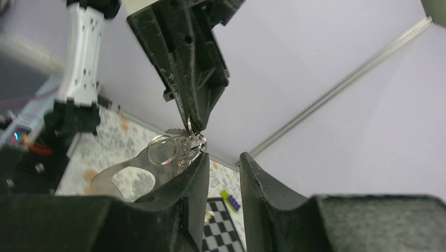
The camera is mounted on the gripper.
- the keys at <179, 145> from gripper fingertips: 1.9 in.
